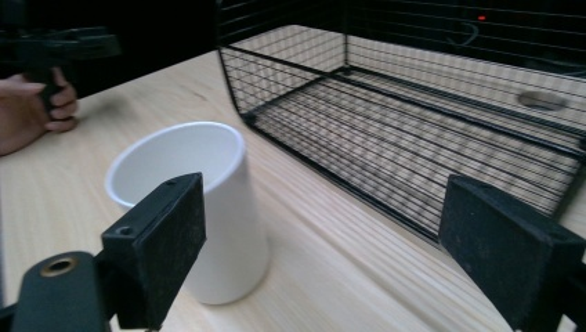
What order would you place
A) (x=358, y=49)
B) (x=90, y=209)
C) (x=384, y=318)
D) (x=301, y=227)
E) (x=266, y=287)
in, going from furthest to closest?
(x=358, y=49)
(x=90, y=209)
(x=301, y=227)
(x=266, y=287)
(x=384, y=318)

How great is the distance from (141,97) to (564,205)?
1.775 feet

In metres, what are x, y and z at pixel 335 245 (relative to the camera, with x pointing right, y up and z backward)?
(0.032, -0.061, -0.229)

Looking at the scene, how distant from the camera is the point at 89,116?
1.483 feet

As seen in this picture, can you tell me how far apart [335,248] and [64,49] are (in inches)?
14.68

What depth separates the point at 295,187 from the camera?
282 mm

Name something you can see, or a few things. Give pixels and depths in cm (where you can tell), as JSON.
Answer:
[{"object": "basket", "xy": [290, 62]}, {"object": "cup", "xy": [228, 228], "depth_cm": 15.9}]

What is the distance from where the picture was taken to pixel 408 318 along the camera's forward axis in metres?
0.183

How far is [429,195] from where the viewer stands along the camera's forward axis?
255 millimetres

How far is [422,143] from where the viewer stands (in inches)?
12.20

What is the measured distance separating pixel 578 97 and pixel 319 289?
1.222 ft

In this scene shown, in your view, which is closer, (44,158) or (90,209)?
(90,209)

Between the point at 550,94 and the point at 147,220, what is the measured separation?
450mm

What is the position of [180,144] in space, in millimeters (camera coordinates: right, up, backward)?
(-71, 13, -189)

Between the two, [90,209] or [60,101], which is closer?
[90,209]

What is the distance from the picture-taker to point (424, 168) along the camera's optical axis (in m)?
0.281

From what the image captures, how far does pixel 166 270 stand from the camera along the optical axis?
71 millimetres

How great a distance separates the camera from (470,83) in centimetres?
39.2
